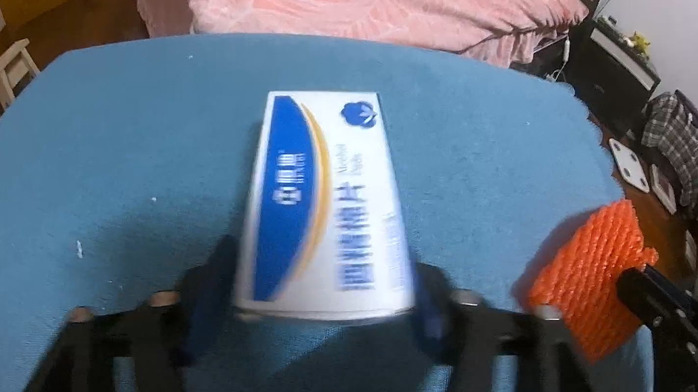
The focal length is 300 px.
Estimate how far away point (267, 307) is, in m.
0.083
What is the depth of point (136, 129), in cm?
16.8
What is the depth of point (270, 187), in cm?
11.0
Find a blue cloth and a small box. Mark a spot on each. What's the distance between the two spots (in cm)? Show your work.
Blue cloth: at (124, 153), depth ≈ 15.5 cm
Small box: at (323, 246), depth ≈ 9.6 cm
Gap in the image plane ≈ 12.2 cm
Depth gap = 15.5 − 9.6 = 5.9 cm
Straight-line distance = √(gap in the image plane² + depth gap²) = √(12.2² + 5.9²) = 13.6 cm
